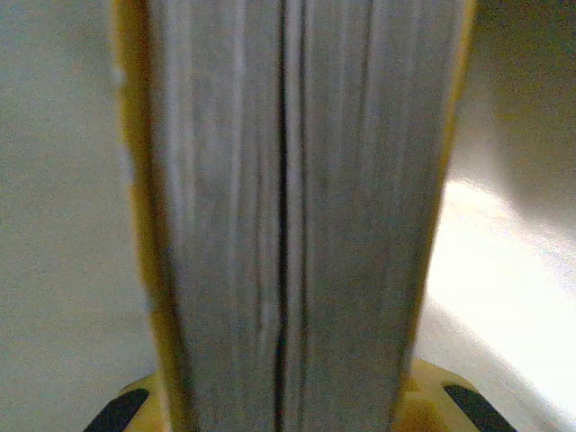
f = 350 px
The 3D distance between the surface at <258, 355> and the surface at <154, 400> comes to 2.0 cm.
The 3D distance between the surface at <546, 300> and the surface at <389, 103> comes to 12.3 cm.
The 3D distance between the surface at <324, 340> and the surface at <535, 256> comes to 11.5 cm.
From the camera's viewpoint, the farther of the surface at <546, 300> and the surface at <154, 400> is the surface at <546, 300>.
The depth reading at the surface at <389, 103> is 5.6 cm.
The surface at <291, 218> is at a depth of 5.9 cm.
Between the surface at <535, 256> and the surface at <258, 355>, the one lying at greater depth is the surface at <535, 256>.
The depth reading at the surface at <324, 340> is 6.2 cm.
